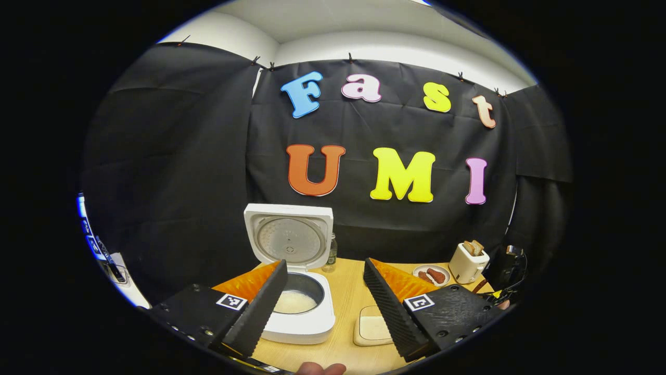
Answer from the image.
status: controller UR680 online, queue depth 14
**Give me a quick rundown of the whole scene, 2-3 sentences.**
A two-jawed gripper with black and orange fingers is over a light wooden table, with an open white rice cooker in front of it. A white toaster with bread and a plate of reddish-brown items sit to the right. Black cloth hangs behind, with colourful letters spelling "Fast UMI".

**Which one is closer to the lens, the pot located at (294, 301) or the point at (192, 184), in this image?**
pot located at (294, 301)

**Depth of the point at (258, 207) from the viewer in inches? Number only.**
15.7

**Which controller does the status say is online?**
UR680

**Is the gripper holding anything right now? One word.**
No

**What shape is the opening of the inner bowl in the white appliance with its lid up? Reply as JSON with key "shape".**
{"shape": "round"}

